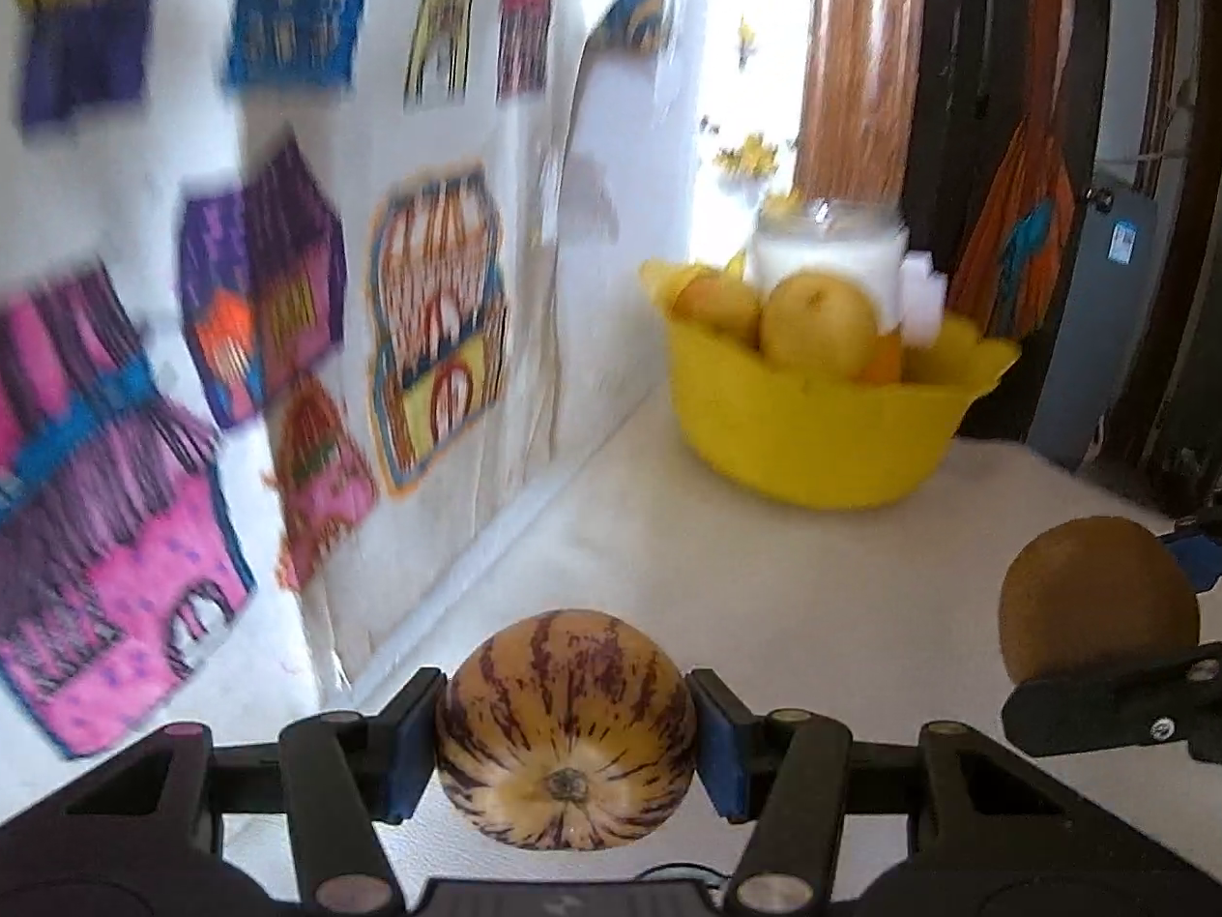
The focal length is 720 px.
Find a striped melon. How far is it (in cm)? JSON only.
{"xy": [566, 727], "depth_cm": 12.1}
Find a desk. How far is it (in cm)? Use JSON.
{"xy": [655, 539], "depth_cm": 35.9}
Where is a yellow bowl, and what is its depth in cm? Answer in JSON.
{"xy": [810, 442], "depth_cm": 33.8}
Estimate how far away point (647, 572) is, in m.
0.339
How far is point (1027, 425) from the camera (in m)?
1.270
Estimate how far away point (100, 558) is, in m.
0.140
